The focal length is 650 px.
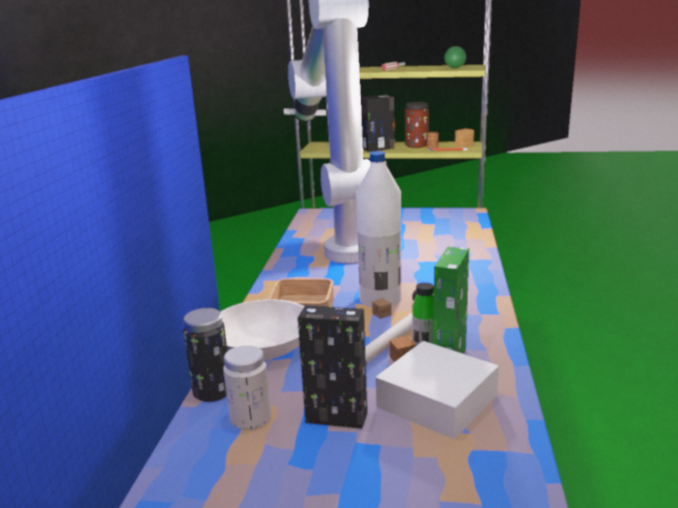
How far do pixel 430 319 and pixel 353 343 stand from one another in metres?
0.237

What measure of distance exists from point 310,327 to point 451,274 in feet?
0.817

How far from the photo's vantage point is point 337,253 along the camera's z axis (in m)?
1.543

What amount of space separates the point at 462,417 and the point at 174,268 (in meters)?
1.072

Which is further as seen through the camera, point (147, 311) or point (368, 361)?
point (147, 311)

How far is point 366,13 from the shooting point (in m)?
1.390

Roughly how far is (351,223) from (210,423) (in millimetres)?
684

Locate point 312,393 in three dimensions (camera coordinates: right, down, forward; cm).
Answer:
(-3.8, 20.5, 94.5)

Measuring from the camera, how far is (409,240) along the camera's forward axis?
167.8cm

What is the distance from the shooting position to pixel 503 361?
1103 millimetres

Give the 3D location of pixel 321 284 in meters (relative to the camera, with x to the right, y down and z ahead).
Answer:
(-0.037, 0.064, 1.372)

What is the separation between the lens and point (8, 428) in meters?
1.073

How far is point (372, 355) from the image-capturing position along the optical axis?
1.114 metres

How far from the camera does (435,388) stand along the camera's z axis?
0.942 metres

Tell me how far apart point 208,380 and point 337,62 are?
762mm

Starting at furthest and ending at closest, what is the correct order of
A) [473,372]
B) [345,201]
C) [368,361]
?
1. [345,201]
2. [368,361]
3. [473,372]

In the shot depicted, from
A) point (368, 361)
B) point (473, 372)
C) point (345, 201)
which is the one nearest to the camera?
point (473, 372)

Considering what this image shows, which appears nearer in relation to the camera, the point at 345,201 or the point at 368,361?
the point at 368,361

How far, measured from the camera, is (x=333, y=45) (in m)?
1.407

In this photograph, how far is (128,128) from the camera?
1.500m

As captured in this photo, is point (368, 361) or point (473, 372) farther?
point (368, 361)

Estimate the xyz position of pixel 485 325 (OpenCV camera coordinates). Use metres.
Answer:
(0.281, 0.138, 1.227)

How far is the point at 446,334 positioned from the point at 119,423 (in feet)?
2.693
